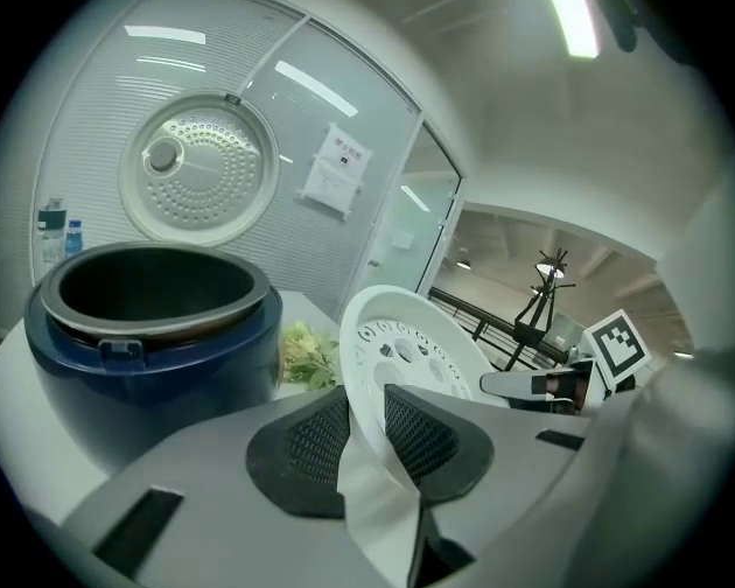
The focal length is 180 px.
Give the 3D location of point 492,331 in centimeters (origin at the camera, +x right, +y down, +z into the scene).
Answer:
(140.2, 41.8, 171.1)

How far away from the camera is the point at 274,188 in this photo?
272 mm

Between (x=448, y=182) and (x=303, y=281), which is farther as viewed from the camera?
(x=448, y=182)

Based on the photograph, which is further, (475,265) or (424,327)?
(475,265)

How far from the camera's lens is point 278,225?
2.910 feet

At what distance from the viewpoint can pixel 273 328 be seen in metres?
0.14

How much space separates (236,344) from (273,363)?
0.06 metres

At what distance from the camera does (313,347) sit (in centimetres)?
36.6

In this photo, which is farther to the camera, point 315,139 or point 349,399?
point 315,139

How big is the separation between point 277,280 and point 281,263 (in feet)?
0.37

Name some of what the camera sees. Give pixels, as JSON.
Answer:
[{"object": "cooker", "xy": [146, 337]}, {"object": "open lid", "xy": [197, 169]}]

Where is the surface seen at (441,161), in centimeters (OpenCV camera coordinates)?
(75.4, -135.7, 149.2)

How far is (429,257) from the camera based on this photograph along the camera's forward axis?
1891 millimetres

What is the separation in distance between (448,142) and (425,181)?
484 mm

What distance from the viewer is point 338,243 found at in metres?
1.16

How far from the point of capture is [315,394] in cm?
9.1

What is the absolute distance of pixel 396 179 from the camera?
1.17 m

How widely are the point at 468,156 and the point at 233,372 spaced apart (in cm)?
251.9
